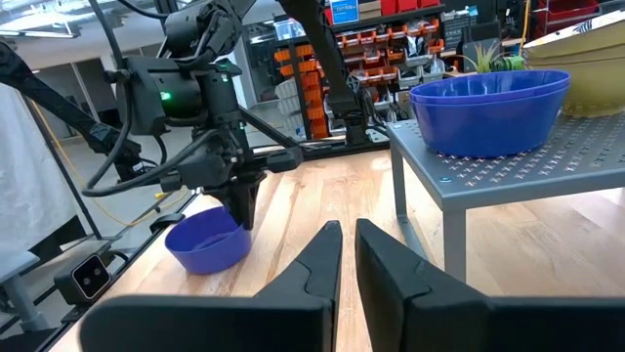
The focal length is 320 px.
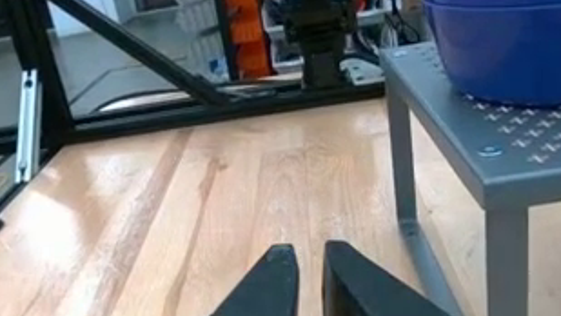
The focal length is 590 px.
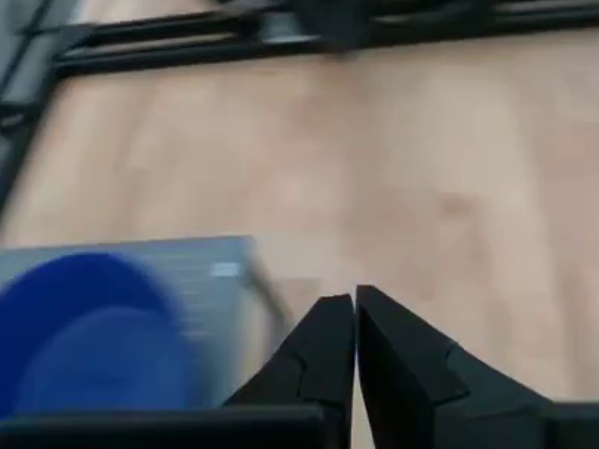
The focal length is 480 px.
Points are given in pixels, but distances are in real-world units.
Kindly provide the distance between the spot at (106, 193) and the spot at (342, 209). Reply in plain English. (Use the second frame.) Measured in 3D, the distance from the spot at (106, 193) to the spot at (342, 209) is 262 mm.
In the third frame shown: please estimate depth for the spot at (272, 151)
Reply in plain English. As far as I can tell, the spot at (272, 151) is 510 mm from the camera.
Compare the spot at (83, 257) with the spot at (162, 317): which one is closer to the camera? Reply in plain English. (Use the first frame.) Of the spot at (83, 257) and the spot at (162, 317), the shallower in depth is the spot at (162, 317).
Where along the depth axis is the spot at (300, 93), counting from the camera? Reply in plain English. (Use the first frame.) The scene depth at the spot at (300, 93) is 2723 mm.
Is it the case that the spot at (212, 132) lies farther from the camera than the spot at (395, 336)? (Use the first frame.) Yes
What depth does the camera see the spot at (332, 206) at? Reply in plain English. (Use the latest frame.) The spot at (332, 206) lies at roughly 464 mm from the camera.
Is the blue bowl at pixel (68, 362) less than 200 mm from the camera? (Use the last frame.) No
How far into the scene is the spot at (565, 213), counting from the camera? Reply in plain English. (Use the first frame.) Along the camera's viewing axis, the spot at (565, 213) is 382 mm out.
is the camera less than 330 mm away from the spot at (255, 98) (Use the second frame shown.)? No
